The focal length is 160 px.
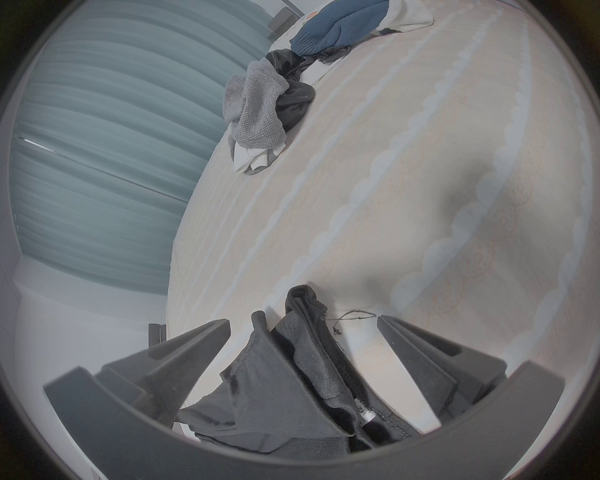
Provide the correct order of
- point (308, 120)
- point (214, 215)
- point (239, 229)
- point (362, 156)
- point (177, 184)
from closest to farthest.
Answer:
point (362, 156) → point (308, 120) → point (239, 229) → point (214, 215) → point (177, 184)

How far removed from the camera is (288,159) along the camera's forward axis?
21.5 centimetres

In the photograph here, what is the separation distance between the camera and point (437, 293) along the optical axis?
7.5 cm

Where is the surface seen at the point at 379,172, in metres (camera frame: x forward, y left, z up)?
(0.119, -0.065, 0.056)

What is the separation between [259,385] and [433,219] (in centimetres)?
22.0

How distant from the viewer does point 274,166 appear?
0.780ft

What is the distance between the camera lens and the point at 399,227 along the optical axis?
100 mm

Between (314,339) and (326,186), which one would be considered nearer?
(314,339)

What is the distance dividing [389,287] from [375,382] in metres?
0.067

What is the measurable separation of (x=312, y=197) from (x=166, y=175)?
1512 mm

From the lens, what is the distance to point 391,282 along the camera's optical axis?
9.6cm

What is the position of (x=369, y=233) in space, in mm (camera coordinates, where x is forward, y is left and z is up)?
(115, -52, 5)

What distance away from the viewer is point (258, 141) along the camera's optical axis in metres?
0.209

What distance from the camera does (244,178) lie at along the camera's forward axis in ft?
1.022

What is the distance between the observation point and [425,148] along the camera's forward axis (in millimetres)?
94

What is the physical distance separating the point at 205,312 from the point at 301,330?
0.283 meters

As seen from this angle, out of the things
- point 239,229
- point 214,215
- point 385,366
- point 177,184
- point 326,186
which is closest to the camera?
point 385,366

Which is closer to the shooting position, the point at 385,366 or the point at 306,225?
the point at 385,366

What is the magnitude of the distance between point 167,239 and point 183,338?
190.7cm

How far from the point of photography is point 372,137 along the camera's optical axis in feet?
0.425

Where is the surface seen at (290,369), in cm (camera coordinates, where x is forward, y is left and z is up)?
(11.3, 0.7, -10.7)

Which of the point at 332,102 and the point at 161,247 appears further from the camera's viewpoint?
the point at 161,247
